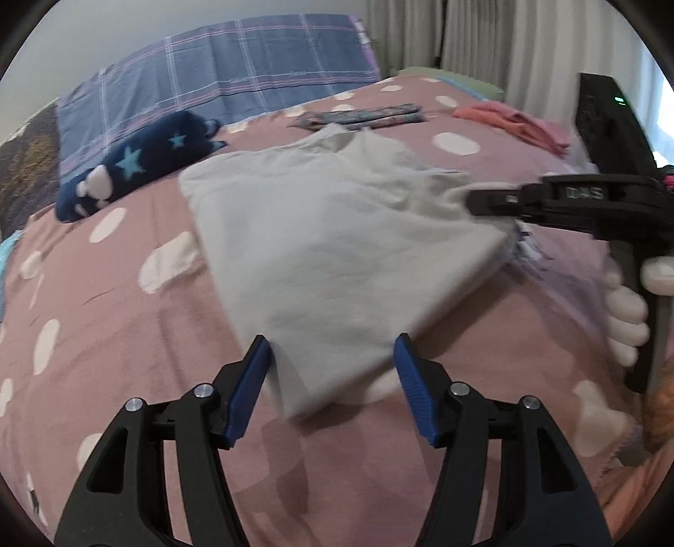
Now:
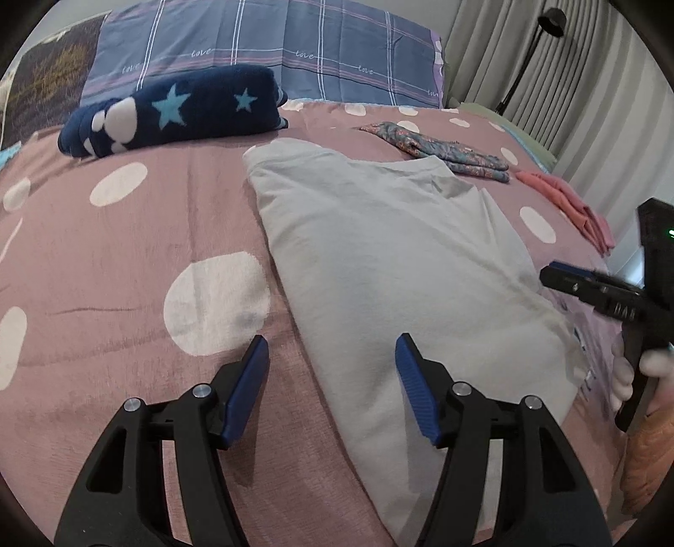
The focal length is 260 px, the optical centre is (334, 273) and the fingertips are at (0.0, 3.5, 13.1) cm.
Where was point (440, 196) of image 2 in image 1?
[328, 153]
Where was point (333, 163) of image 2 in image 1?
[239, 160]
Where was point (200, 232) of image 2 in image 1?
[161, 232]
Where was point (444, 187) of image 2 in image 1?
[332, 145]
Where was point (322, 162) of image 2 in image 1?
[229, 162]
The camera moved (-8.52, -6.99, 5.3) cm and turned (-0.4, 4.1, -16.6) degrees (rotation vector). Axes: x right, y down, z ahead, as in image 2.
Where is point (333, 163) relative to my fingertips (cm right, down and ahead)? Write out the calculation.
Match in image 1: (239, 160)
Lens distortion: too large to triangulate
Depth ≈ 20.5 cm
Right of the camera ≈ -0.1 cm
Down from the camera ≈ -9.3 cm
Offset = (right, down, depth) - fingertips = (-0.1, -9.3, 20.5) - (0.0, 3.5, 13.1) = (-0.1, -12.8, 7.4) cm
Would closing now pinch that exact spot? no
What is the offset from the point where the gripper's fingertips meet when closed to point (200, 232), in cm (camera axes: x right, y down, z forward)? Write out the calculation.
Match in image 1: (161, 232)
Lens distortion: too large to triangulate
Depth ≈ 15.3 cm
Right of the camera ≈ -8.8 cm
Down from the camera ≈ -2.7 cm
Offset = (right, down, depth) - fingertips = (-8.8, -2.7, 15.3) - (0.0, 3.5, 13.1) = (-8.8, -6.2, 2.2) cm
Would closing now pinch that exact spot? no
